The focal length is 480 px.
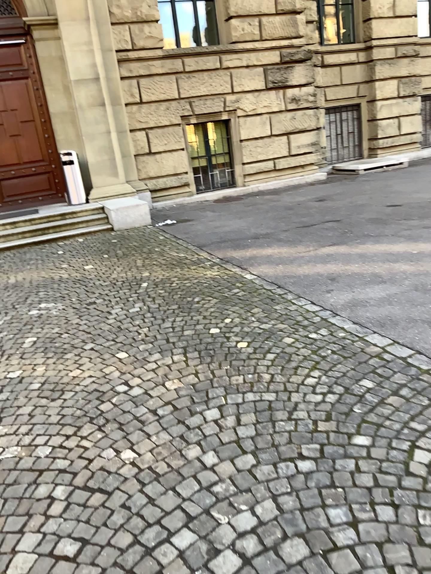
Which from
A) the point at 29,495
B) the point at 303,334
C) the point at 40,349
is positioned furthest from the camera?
the point at 40,349

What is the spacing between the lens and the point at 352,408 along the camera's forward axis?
2473mm

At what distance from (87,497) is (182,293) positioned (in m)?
2.55

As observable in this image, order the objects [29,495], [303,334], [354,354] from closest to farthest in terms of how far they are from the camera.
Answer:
[29,495]
[354,354]
[303,334]

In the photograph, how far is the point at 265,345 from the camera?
3283 millimetres

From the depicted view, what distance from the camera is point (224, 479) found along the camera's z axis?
2109 millimetres

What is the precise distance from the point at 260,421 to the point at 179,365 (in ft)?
2.79

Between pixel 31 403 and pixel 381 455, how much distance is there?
204cm

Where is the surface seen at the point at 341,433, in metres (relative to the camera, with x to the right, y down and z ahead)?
(0.61, 0.73, 2.30)

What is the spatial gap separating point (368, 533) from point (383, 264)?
3240 millimetres

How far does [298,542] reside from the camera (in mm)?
1754

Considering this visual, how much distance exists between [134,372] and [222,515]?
139 cm

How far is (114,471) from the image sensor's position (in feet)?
7.40

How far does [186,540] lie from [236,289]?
110 inches

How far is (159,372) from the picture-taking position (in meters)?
3.11

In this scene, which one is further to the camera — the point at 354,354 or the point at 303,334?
the point at 303,334

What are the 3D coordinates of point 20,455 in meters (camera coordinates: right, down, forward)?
(-1.00, 0.90, 2.46)

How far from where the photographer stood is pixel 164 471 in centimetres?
221

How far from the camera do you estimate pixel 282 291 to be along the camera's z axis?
13.9 ft

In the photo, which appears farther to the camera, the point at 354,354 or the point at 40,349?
the point at 40,349

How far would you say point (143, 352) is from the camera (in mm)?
3418

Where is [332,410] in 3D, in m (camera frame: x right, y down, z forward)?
(0.61, 0.67, 2.48)
